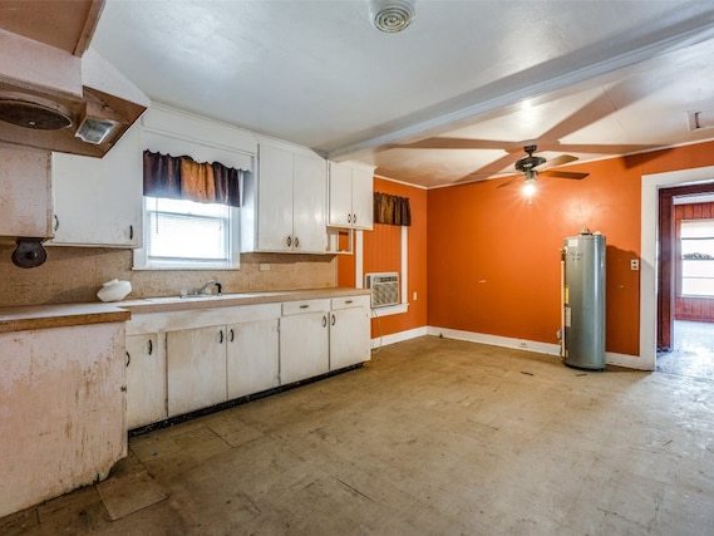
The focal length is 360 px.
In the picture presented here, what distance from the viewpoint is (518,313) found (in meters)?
5.08

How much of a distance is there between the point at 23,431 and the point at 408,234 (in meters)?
4.92

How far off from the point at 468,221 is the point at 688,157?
2651mm

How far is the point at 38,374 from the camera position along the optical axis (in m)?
1.92

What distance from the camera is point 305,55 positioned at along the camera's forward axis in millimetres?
2298

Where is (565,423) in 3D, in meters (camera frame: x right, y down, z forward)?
(1.64, 1.22, 2.75)

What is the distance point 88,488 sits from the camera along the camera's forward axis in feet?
6.70

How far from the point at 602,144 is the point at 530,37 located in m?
2.52

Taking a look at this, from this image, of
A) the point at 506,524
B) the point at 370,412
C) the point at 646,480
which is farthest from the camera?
the point at 370,412

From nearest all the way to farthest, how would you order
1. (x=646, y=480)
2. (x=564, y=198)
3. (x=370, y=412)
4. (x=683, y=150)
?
(x=646, y=480) < (x=370, y=412) < (x=683, y=150) < (x=564, y=198)

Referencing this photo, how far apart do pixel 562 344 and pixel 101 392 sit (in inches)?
180

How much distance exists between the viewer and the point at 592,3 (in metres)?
1.79

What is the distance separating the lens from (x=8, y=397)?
1844 millimetres

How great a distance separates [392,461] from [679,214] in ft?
28.7

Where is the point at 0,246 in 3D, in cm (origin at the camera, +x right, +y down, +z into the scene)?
(-247, -15, 258)

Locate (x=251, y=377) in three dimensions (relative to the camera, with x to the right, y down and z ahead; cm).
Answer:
(-94, 98, 325)

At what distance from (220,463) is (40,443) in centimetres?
92

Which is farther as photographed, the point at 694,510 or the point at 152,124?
the point at 152,124

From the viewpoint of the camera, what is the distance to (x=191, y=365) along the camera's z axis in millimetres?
2898

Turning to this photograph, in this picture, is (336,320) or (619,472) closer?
(619,472)

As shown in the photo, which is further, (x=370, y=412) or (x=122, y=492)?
(x=370, y=412)

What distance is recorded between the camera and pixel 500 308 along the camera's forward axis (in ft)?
17.3

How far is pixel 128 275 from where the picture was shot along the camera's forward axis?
307 cm
